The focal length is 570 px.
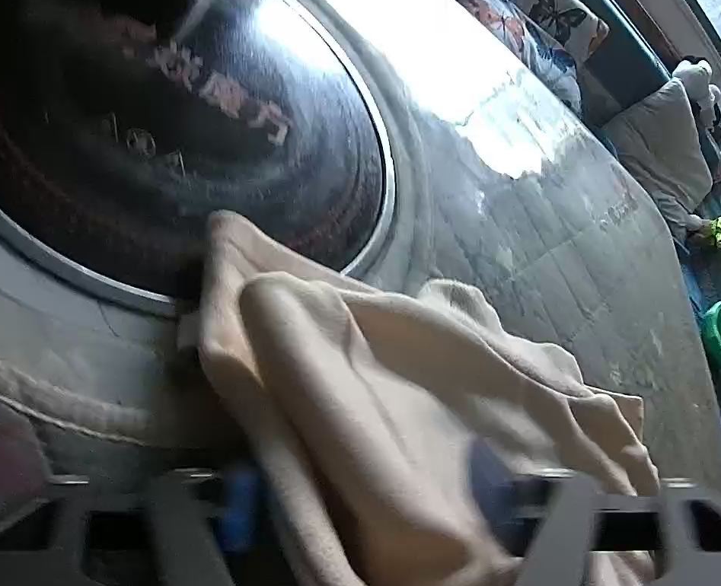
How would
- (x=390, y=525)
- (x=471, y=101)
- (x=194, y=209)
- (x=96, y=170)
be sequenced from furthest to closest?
(x=471, y=101), (x=194, y=209), (x=96, y=170), (x=390, y=525)

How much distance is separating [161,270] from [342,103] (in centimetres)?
16.0

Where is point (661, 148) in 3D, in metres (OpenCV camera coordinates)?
(1.215, -0.600, 2.015)

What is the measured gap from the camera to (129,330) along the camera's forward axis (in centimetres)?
16.3

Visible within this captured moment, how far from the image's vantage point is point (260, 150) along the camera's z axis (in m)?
0.239

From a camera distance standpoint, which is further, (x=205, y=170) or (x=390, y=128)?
(x=390, y=128)

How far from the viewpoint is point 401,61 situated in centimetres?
36.1

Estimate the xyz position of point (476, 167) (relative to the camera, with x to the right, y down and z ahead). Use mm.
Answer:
(76, -83, 359)

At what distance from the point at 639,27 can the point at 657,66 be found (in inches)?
17.83

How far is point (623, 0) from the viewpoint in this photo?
6.869ft

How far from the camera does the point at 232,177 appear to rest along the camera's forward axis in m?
0.221

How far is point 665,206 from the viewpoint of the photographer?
2.000 metres

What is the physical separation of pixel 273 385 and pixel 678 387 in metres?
0.451

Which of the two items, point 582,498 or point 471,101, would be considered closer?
point 582,498

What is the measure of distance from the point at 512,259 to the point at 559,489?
10.05 inches

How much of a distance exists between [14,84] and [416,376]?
0.182m

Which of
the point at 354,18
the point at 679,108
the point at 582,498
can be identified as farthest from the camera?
the point at 679,108

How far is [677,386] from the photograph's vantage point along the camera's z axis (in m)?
0.459

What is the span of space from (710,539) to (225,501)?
0.088 m

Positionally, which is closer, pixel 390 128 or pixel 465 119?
pixel 390 128

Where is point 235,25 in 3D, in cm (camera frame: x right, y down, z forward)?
(-6.5, -13.9, 26.5)

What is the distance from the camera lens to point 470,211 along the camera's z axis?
1.065ft

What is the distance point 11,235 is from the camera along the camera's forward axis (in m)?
0.148
